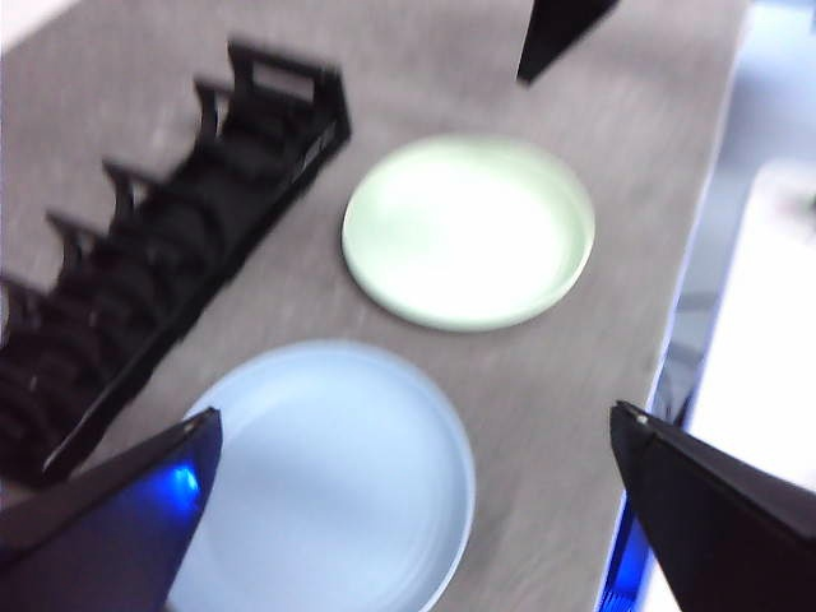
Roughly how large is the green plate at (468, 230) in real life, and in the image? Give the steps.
True size ~ 20.5 cm
Edge pixels: (343, 223), (591, 243)
Apparent size = sqrt((591 - 343)**2 + (243 - 223)**2) = 249 px
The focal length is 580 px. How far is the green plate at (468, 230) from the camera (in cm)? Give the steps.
Distance = focal length * true size / apparent size = 580 * 20.5 / 249 = 47.8 cm
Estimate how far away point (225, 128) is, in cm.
54.9
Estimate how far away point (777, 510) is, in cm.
8.4
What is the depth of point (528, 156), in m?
0.54
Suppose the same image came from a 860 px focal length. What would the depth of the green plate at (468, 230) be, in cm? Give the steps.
Distance = focal length * true size / apparent size = 860 * 20.5 / 249 = 70.8 cm
